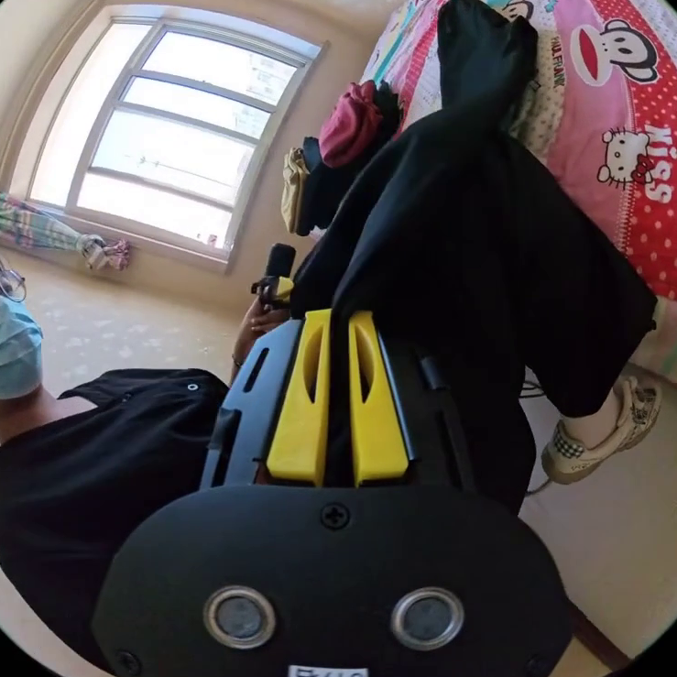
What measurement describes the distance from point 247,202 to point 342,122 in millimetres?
996

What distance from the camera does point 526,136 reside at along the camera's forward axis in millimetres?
215

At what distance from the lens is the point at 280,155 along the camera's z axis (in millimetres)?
1270

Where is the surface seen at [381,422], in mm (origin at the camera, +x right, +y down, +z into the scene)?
(12, 25, 72)

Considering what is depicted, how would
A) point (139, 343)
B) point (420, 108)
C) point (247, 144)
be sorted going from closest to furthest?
point (420, 108), point (139, 343), point (247, 144)

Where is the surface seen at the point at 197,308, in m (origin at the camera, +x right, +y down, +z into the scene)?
(-0.835, -0.169, 1.379)

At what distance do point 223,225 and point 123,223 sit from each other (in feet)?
2.298

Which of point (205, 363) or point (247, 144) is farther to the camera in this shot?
point (247, 144)

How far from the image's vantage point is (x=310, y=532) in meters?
0.045

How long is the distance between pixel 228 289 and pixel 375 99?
4.369ft

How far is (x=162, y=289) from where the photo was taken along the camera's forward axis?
1354mm

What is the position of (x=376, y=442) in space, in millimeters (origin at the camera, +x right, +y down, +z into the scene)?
(10, 29, 68)

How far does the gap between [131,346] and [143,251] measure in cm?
79.3

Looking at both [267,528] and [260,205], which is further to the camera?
[260,205]

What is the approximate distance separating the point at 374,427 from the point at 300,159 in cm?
88.0

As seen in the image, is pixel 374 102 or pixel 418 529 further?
pixel 374 102

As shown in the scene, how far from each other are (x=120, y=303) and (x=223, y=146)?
115.6 cm

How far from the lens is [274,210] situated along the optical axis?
4.569ft

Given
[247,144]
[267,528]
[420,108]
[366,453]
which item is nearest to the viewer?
[267,528]

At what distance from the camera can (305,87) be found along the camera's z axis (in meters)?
1.094

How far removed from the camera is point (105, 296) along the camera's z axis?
101.4 cm

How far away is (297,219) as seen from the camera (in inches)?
29.97

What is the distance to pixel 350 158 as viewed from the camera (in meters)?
0.578
